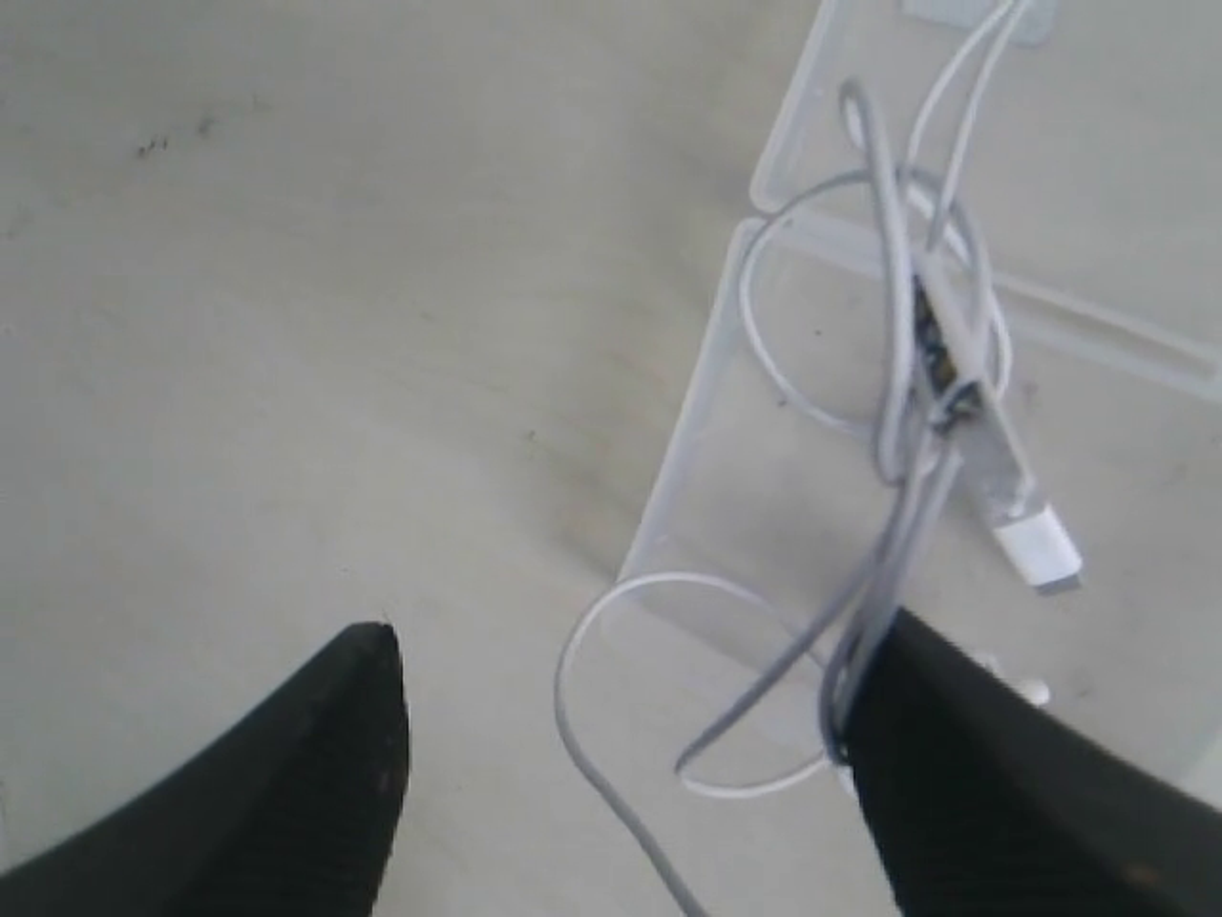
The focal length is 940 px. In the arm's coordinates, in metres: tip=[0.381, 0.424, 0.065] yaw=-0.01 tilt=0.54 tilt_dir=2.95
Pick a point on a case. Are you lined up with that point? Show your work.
Case: pixel (745, 402)
Going straight down, the gripper lands at: (819, 501)
Error right in the image ≈ -0.017 m
Error up in the image ≈ 0.018 m
Image right, in the arm's axes = (cos(yaw), sin(yaw)) = (cos(-0.01), sin(-0.01)) = (1.000, -0.010)
Image up, in the arm's axes = (-sin(yaw), cos(yaw)) = (0.010, 1.000)
Move = error right × image right + error up × image up = -0.017 × (1.000, -0.010) + 0.018 × (0.010, 1.000) = (-0.017, 0.018) m
Goal = tip + move = (0.381, 0.424) + (-0.017, 0.018) = (0.364, 0.442) m
Length of the move = √((-0.017)² + 0.018²) = 0.025 m
Lined up (within 0.02 m)? 0.025 ≥ 0.02, so no
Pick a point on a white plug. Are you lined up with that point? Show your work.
White plug: pixel (1035, 551)
Going straight down, the gripper lands at: (819, 501)
Error right in the image ≈ 0.040 m
Error up in the image ≈ -0.001 m
Image right, in the arm's axes = (cos(yaw), sin(yaw)) = (cos(-0.01), sin(-0.01)) = (1.000, -0.010)
Image up, in the arm's axes = (-sin(yaw), cos(yaw)) = (0.010, 1.000)
Move = error right × image right + error up × image up = 0.040 × (1.000, -0.010) + (-0.001) × (0.010, 1.000) = (0.040, -0.001) m
Goal = tip + move = (0.381, 0.424) + (0.040, -0.001) = (0.421, 0.423) m
Length of the move = √(0.040² + (-0.001)²) = 0.040 m
Lined up (within 0.02 m)? 0.040 ≥ 0.02, so no
